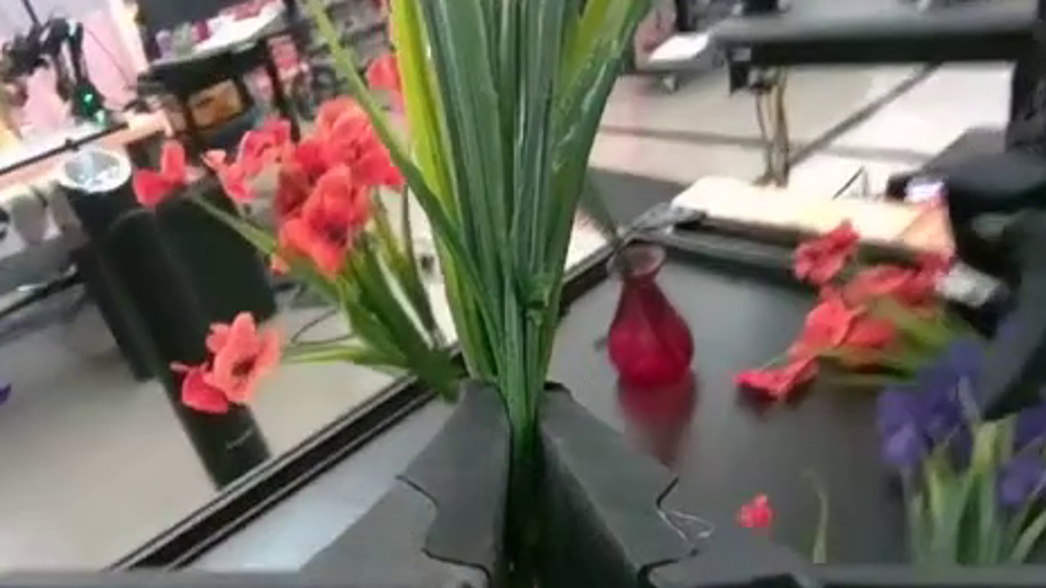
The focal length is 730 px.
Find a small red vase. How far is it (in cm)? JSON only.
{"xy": [652, 341], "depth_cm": 56.6}
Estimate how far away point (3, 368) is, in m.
3.212
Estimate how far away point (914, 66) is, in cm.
80.4
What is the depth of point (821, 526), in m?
0.427
